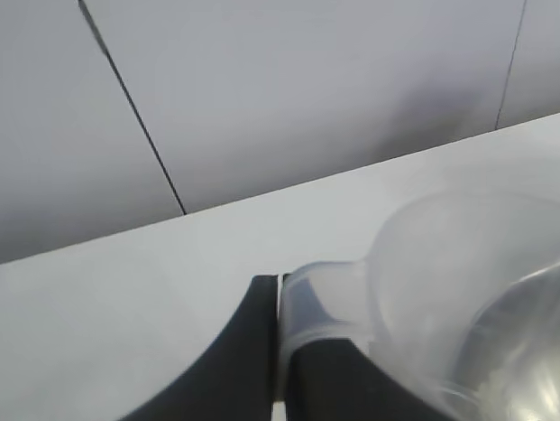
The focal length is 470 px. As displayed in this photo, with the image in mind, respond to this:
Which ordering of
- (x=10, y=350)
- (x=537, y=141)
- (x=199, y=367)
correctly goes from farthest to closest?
1. (x=537, y=141)
2. (x=10, y=350)
3. (x=199, y=367)

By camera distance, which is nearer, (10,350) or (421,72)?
(10,350)

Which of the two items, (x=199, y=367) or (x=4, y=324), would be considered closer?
(x=199, y=367)

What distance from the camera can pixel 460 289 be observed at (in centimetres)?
35.6

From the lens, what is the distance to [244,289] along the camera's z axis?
0.393 m

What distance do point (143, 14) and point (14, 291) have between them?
272 mm

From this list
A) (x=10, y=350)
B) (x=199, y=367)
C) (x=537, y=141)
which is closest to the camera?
(x=199, y=367)

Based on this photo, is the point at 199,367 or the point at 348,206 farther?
the point at 348,206

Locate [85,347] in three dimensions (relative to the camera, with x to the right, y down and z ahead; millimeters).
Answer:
(-156, 109, 380)

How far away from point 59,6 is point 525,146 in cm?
43.0

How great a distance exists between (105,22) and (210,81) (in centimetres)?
9.7

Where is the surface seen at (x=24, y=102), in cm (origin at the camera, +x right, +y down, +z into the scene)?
(-20.8, -8.8, 38.3)

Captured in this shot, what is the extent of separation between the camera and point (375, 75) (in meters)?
0.462

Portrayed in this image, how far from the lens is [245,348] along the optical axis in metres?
0.084

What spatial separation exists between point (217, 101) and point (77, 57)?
0.122 m

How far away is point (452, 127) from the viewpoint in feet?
1.799

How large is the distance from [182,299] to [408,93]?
0.310 meters

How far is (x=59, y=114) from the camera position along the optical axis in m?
0.400

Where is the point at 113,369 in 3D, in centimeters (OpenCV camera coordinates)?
(-12.7, 12.1, 36.3)

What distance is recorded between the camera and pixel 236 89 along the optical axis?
1.406 feet

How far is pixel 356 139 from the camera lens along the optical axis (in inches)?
20.55

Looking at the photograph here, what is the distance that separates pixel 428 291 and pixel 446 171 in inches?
5.73

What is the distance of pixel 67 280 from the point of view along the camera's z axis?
43.0 centimetres
